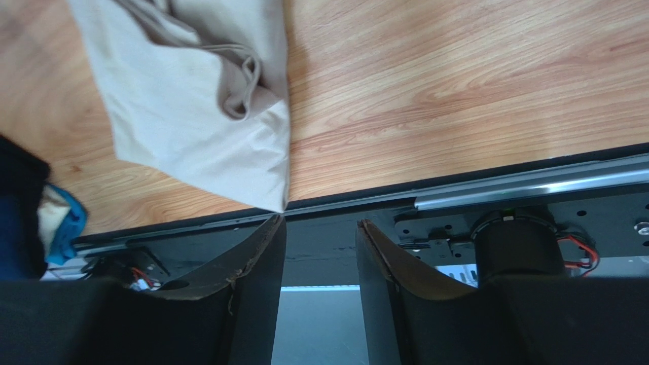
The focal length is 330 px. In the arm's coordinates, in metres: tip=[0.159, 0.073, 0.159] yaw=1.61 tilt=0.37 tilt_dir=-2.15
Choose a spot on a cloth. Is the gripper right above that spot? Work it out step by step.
Cloth: at (188, 55)
Spot straight below the gripper: (376, 95)
Offset right in the picture: about -0.123 m
Offset up in the picture: about 0.038 m
Picture right, in the arm's axes = (cos(yaw), sin(yaw)) = (cos(1.61), sin(1.61)) = (-0.039, 0.999)
Picture up, in the arm's axes = (-sin(yaw), cos(yaw)) = (-0.999, -0.039)
Move = offset right * picture right + offset up * picture up = -0.123 * (-0.039, 0.999) + 0.038 * (-0.999, -0.039) = (-0.033, -0.124) m
Target = tip + move = (0.159, 0.073) + (-0.033, -0.124) = (0.126, -0.051) m
Distance to move = sqrt((-0.033)^2 + (-0.124)^2) = 0.128 m
Lined up (within 0.02 m)? 0.128 >= 0.02, so no
